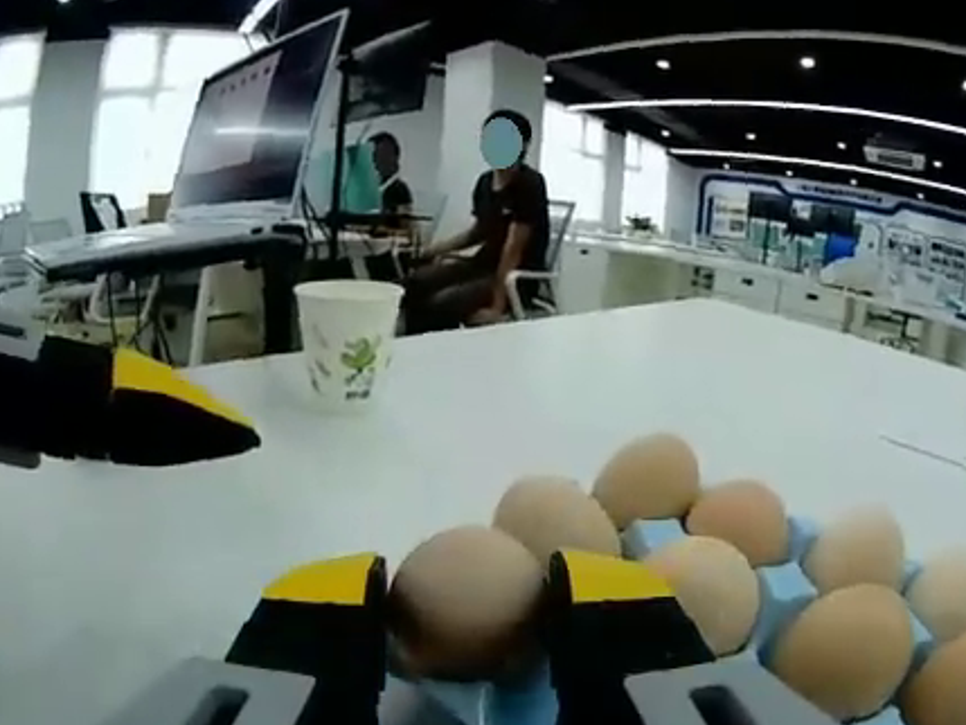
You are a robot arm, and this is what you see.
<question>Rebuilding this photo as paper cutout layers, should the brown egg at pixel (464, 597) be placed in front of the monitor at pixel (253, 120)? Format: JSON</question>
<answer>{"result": "yes"}</answer>
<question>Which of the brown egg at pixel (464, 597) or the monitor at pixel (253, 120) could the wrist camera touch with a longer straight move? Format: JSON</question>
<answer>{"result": "the monitor"}</answer>
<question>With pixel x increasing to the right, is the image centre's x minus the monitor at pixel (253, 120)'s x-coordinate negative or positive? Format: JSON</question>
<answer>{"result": "positive"}</answer>
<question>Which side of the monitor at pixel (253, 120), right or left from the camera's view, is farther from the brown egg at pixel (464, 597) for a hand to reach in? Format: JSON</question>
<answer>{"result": "left"}</answer>
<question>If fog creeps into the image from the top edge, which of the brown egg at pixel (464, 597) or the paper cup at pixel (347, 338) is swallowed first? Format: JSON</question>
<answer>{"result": "the paper cup"}</answer>
